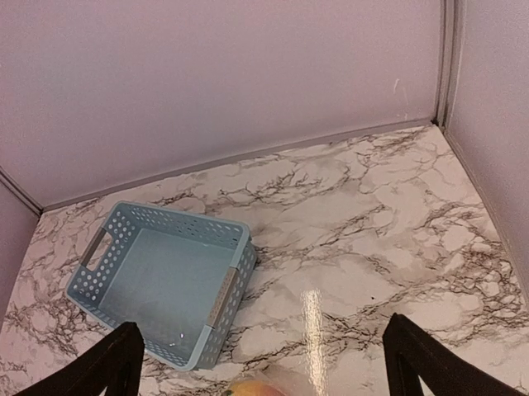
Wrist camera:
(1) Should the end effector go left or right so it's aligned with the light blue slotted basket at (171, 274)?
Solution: left
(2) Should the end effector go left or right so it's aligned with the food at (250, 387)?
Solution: left
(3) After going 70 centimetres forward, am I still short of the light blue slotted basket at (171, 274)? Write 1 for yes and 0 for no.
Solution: 0
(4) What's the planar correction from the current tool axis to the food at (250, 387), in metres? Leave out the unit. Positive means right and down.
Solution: -0.010, 0.225
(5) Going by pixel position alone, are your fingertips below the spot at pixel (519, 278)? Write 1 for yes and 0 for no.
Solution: 1
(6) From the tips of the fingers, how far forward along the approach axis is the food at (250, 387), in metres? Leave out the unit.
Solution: 0.085
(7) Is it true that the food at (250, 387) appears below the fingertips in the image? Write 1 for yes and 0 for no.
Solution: 1
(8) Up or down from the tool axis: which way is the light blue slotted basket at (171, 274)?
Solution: down
